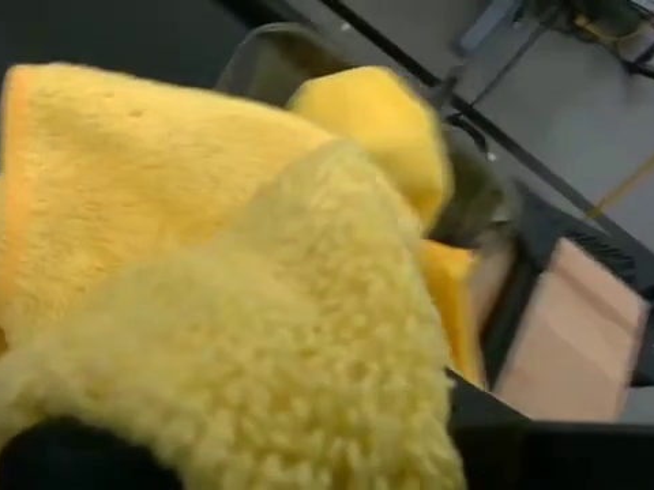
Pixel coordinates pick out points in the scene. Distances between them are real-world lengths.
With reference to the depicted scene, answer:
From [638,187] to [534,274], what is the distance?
1853 millimetres

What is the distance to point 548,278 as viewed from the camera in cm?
36.3

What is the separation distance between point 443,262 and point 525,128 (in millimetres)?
1728

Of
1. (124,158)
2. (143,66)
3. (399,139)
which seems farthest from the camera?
(143,66)

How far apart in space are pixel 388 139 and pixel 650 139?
2.28 metres

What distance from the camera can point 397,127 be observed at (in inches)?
8.39

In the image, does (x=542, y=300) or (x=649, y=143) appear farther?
(x=649, y=143)

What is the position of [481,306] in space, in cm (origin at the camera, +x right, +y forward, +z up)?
(11.6, 33.5, -4.7)

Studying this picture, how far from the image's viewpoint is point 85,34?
0.31 meters

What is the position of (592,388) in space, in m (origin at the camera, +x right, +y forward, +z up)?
(0.204, 0.342, -0.111)

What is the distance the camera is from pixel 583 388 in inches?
13.36

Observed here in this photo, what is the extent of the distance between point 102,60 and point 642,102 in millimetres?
2423

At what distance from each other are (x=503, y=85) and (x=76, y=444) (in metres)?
1.98

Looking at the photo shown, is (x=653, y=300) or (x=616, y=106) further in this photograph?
(x=616, y=106)

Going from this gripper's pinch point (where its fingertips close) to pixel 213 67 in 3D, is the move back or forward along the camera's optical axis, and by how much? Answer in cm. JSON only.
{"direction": "forward", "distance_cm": 23.0}

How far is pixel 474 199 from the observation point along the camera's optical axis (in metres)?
0.35

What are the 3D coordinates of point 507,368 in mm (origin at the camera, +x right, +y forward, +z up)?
(130, 319, -89)

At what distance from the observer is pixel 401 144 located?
8.36 inches

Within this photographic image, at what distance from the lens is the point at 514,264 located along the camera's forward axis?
0.36m

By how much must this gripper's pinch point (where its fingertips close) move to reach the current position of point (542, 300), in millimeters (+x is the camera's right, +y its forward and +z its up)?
(164, 245, -25)

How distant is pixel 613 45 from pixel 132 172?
2.66 m

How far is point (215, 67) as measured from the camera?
340 millimetres

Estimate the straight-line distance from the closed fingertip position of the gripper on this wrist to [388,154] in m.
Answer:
0.12

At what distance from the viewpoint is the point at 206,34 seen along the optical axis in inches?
13.75

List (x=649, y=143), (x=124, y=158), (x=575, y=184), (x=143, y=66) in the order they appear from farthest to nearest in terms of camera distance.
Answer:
(x=649, y=143) → (x=575, y=184) → (x=143, y=66) → (x=124, y=158)

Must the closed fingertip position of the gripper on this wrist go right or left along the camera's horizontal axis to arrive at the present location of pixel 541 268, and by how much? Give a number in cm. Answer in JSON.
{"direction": "right", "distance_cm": 16.3}

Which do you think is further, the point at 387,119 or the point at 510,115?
the point at 510,115
